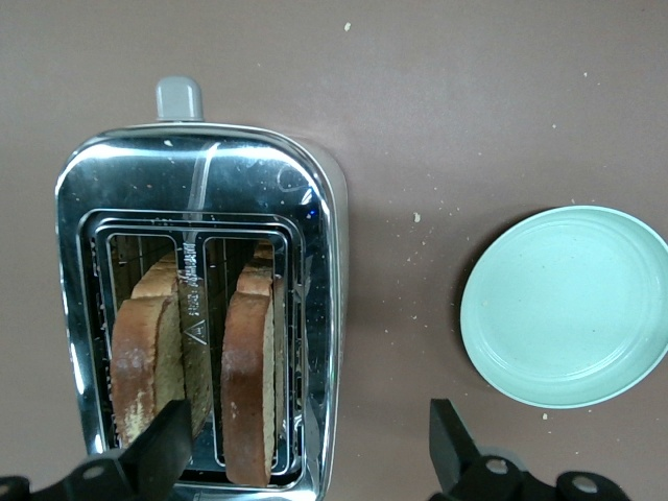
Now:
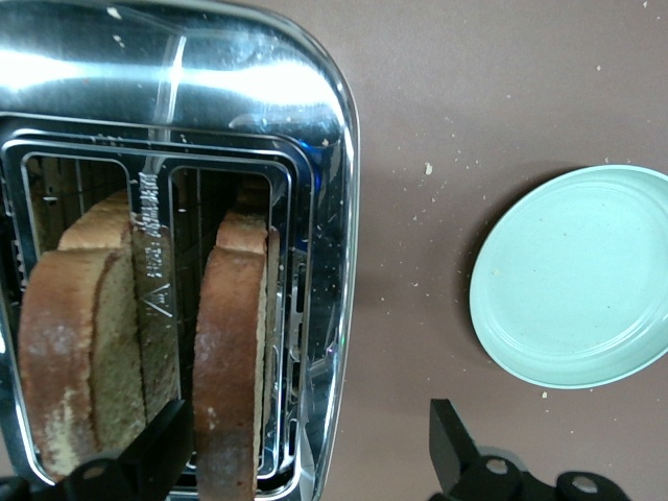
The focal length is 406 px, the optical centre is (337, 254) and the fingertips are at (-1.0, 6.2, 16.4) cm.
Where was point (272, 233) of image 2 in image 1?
[277, 280]
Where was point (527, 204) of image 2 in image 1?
[506, 242]
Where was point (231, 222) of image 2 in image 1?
[247, 274]
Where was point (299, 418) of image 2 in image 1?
[304, 422]
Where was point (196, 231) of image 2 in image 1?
[223, 280]
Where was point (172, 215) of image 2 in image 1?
[206, 270]
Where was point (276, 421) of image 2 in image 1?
[286, 426]
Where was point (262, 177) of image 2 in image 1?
[267, 241]
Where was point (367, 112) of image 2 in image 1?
[361, 174]
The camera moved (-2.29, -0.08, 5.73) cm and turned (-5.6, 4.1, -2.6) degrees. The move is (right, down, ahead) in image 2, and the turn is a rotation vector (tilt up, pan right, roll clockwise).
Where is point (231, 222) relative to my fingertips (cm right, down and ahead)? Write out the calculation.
In image 1: (247, 274)
Lens distortion: small
Without the rotation = (247, 274) rotated by (5.6, -4.1, 2.6) degrees = (216, 229)
Disparity in x = 216 − 231 = -15 px
Pixels from centre = 216 − 337 = -121 px
Depth = (focal length × move right − pixels from centre × move ahead) / disparity = (406 × (-2.29) − (-121) × 5.73) / (-15) = (-929.74 − (-693.33)) / (-15) = -236.41 / (-15) = 15.8 cm
Right of the camera = (x − centre x) × depth / focal length = (231 − 337) × 15.8 / 406 = -4.1 cm
Down from the camera = (y − centre y) × depth / focal length = (222 − 254) × 15.8 / 406 = -1.2 cm
From the fingertips = (right, down, depth) − fingertips = (-4.1, -1.2, 15.8) − (-1.0, 6.2, 16.4) = (-3.1, -7.4, -0.6) cm
If I closed now, would that point be between the fingertips? no
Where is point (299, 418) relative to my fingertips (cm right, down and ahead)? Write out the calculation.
In image 1: (304, 422)
Lens distortion: small
Without the rotation = (304, 422) rotated by (5.6, -4.1, 2.6) degrees = (270, 376)
Disparity in y = 376 − 418 = -42 px
Pixels from centre = 376 − 254 = 122 px
Depth = (focal length × move down − pixels from centre × move ahead) / disparity = (406 × (-0.08) − 122 × 5.73) / (-42) = (-32.48 − 699.06) / (-42) = -731.54 / (-42) = 17.4 cm
Right of the camera = (x − centre x) × depth / focal length = (299 − 337) × 17.4 / 406 = -1.6 cm
Down from the camera = (y − centre y) × depth / focal length = (418 − 254) × 17.4 / 406 = 7.0 cm
From the fingertips = (right, down, depth) − fingertips = (-1.6, 7.0, 17.4) − (-1.0, 6.2, 16.4) = (-0.6, 0.8, 1.0) cm
If I closed now, would that point be between the fingertips? maybe
